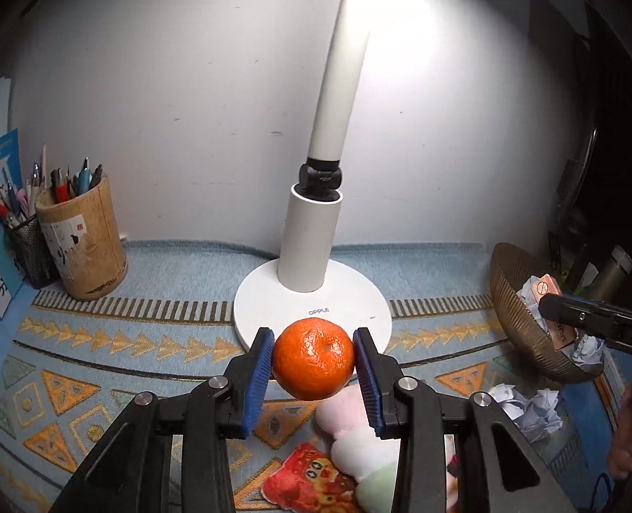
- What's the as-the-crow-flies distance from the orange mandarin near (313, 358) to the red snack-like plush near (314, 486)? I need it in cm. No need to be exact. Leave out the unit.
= 10
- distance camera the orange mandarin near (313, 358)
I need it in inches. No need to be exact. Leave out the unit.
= 4
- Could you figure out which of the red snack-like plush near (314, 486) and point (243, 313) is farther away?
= point (243, 313)
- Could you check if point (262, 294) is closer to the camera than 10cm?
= No.
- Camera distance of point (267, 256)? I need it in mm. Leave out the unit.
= 316
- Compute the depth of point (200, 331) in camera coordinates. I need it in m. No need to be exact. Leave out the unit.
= 0.22
